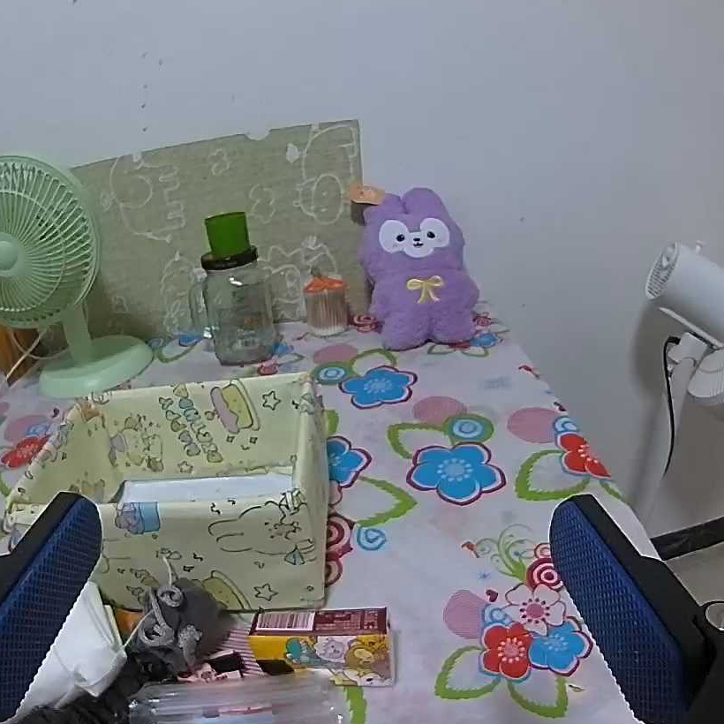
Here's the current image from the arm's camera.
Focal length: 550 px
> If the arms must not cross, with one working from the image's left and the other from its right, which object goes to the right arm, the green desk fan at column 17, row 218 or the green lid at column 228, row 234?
The green lid
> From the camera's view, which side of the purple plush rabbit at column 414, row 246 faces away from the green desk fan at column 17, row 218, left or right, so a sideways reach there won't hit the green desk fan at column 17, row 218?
Right
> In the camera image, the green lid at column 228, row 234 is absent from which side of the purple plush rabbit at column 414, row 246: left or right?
Right
